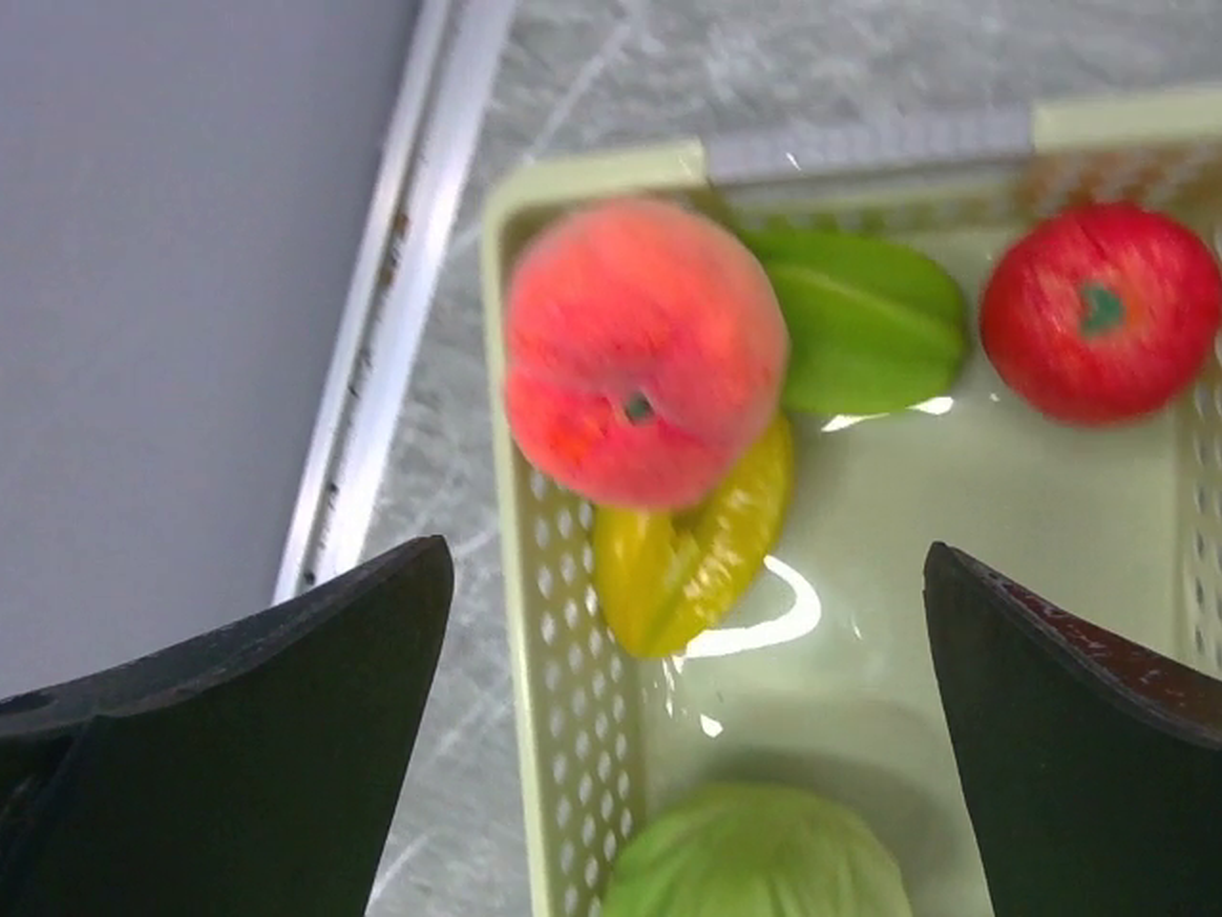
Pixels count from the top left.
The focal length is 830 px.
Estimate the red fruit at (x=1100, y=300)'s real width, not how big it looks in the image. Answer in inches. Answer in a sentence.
The red fruit at (x=1100, y=300) measures 2.3in across.

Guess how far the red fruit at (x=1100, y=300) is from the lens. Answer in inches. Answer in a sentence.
The estimated depth of the red fruit at (x=1100, y=300) from the camera is 8.3in.

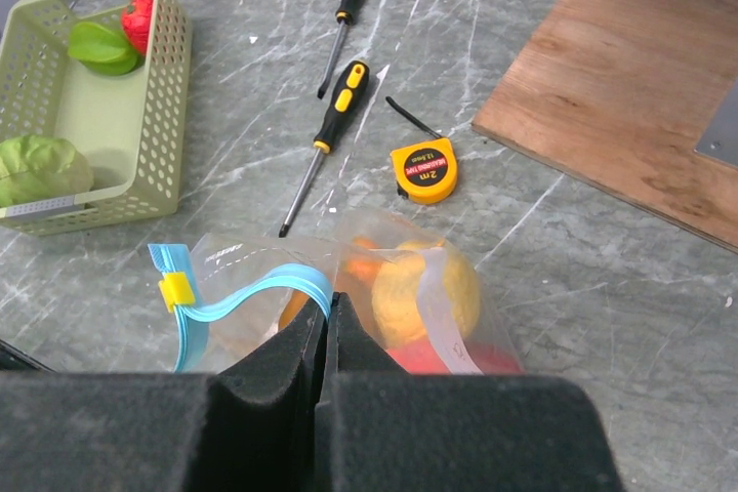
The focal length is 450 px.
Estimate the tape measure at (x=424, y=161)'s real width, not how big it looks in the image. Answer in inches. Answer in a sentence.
The tape measure at (x=424, y=161) measures 2.2in across.

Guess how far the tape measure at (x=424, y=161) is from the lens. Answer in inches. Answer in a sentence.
The estimated depth of the tape measure at (x=424, y=161) from the camera is 16.0in.

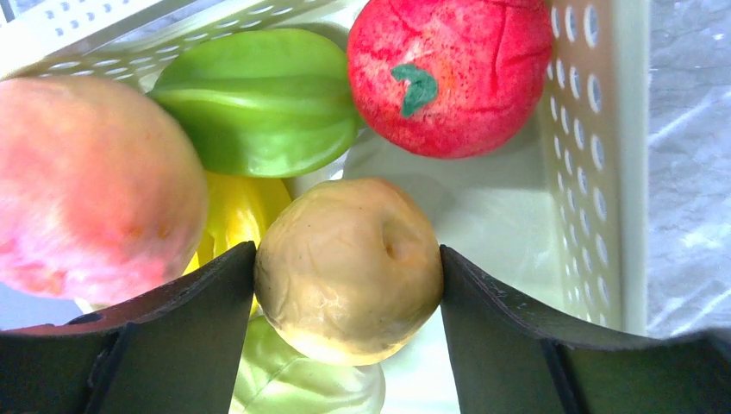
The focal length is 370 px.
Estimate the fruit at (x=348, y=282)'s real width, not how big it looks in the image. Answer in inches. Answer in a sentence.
The fruit at (x=348, y=282) measures 2.5in across.

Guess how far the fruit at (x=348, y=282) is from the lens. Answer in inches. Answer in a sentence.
The estimated depth of the fruit at (x=348, y=282) from the camera is 4.4in.

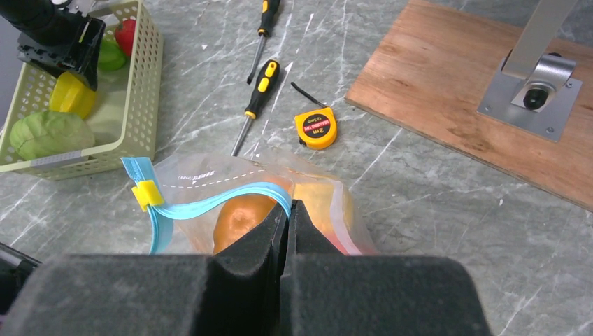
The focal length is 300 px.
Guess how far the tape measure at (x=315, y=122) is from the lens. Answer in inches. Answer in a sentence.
The estimated depth of the tape measure at (x=315, y=122) from the camera is 17.2in.

